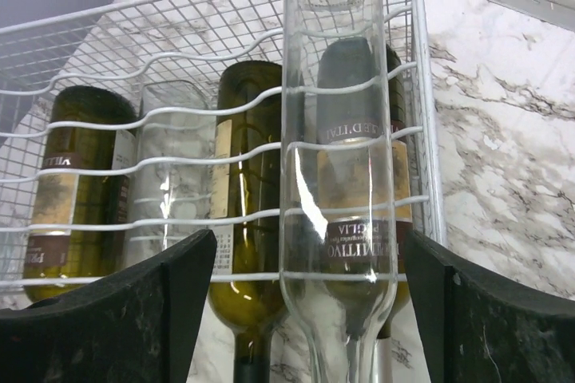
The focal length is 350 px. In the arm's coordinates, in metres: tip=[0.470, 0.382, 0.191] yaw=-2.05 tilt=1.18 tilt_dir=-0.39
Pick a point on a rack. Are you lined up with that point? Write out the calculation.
Rack: at (140, 33)
Spot straight below the gripper: (360, 270)
Error right in the picture ~ -0.263 m
Error up in the picture ~ 0.300 m
Picture right, in the arm's axes = (cos(yaw), sin(yaw)) = (cos(-2.05), sin(-2.05)) = (-0.461, -0.887)
Picture up, in the arm's axes = (-sin(yaw), cos(yaw)) = (0.887, -0.461)
Move = error right * picture right + error up * picture up = -0.263 * (-0.461, -0.887) + 0.300 * (0.887, -0.461) = (0.387, 0.095) m
New position = tip + move = (0.470, 0.382) + (0.387, 0.095) = (0.857, 0.477) m
Length of the move = sqrt(0.387**2 + 0.095**2) = 0.398 m
Lined up (within 0.02 m)? 0.398 >= 0.02, so no
